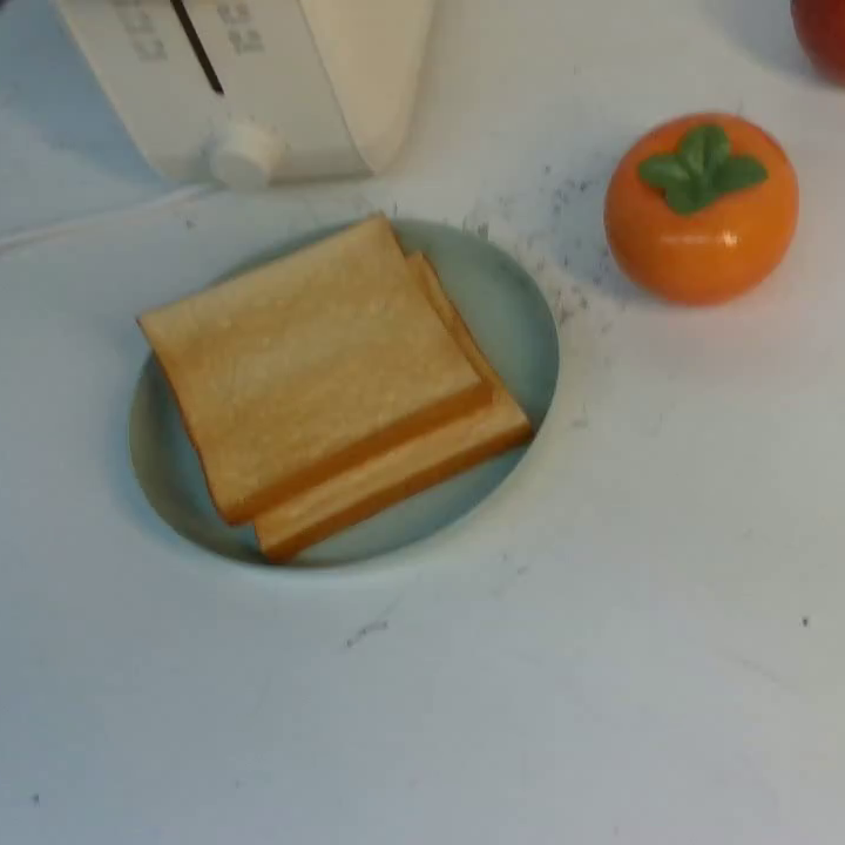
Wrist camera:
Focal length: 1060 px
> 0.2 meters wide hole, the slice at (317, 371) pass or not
Yes
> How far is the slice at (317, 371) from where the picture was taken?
0.436 meters
